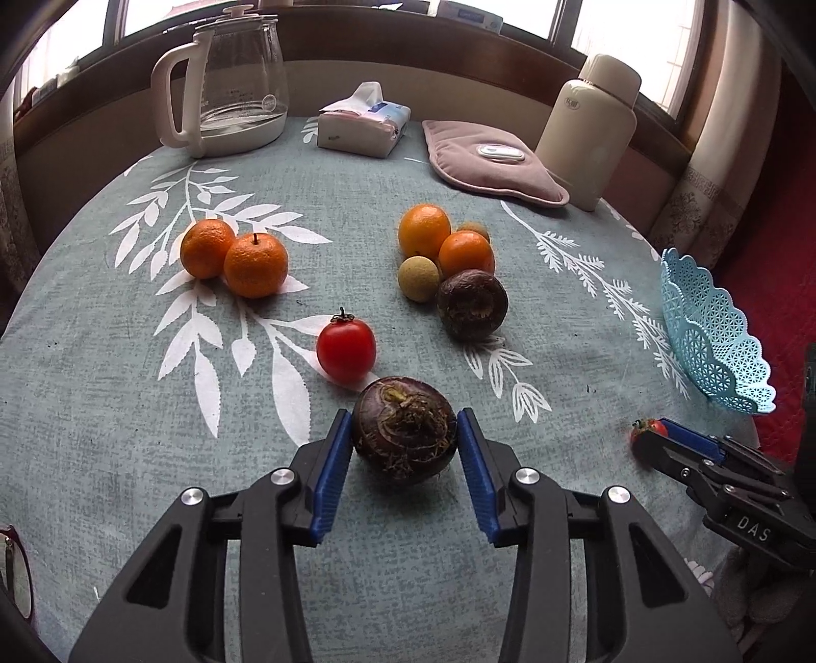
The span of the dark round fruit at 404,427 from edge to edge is 0.04 metres.
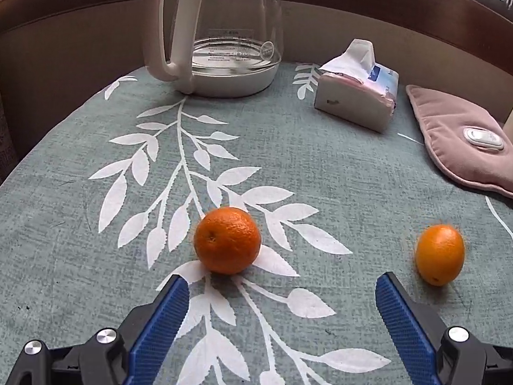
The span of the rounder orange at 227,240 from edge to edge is 0.04 metres.
